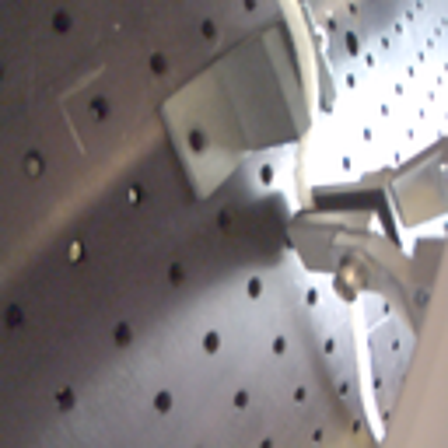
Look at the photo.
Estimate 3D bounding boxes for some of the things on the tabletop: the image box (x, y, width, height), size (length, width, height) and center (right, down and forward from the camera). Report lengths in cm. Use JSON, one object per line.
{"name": "metal angle bracket", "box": [161, 21, 151, 179], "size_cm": [4.7, 2.9, 2.9], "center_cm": [0.7, -3.0, 12.4]}

